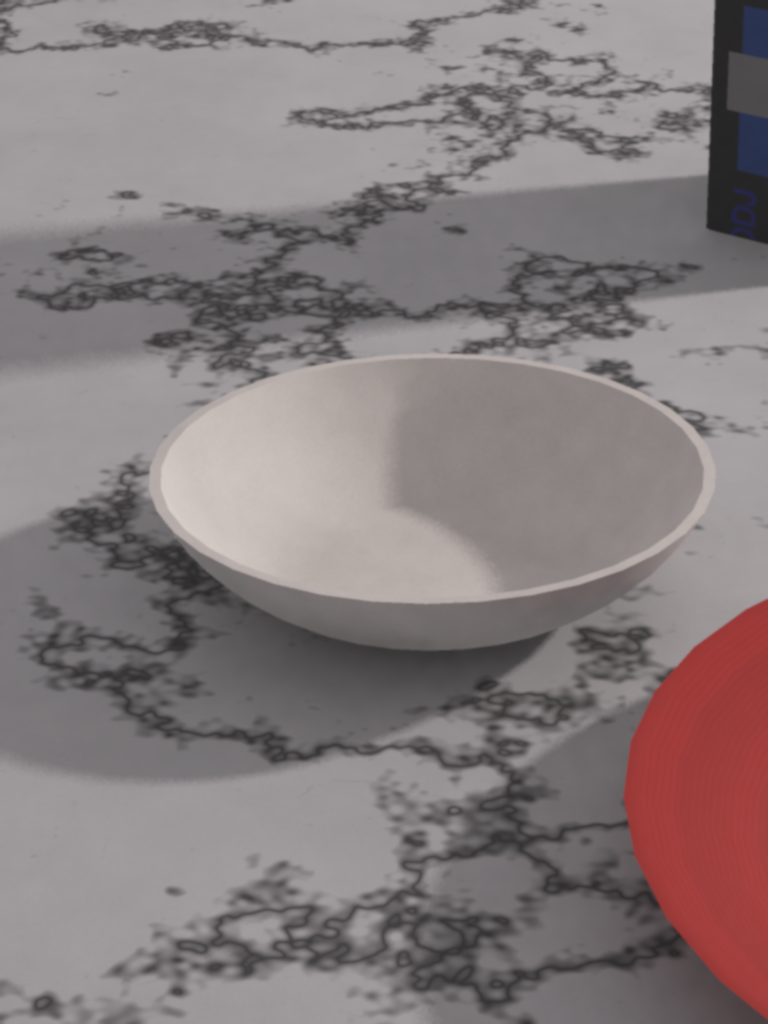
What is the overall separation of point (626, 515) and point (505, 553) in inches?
1.31

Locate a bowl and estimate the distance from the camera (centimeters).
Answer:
(432, 496), 79.5 centimeters

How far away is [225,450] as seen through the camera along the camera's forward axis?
2.555 feet

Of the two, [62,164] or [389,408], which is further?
[62,164]

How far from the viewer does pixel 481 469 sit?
0.798 metres

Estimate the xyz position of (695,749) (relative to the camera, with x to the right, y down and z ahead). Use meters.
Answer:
(0.069, 0.053, 0.647)

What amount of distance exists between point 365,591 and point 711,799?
0.145 metres

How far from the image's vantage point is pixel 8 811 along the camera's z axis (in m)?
0.666

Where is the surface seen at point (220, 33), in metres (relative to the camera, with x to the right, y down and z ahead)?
(-0.067, -0.195, 1.184)

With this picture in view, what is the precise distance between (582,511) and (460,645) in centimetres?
8.7

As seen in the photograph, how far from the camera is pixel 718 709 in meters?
0.663

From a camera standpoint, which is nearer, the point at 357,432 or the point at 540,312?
the point at 357,432

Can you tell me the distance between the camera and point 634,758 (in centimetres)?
63.6

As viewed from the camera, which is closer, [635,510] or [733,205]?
[635,510]

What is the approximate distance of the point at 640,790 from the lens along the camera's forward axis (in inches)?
24.59

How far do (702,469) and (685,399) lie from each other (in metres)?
0.120

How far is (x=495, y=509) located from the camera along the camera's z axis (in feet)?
2.590

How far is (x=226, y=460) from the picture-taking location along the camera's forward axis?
777 millimetres
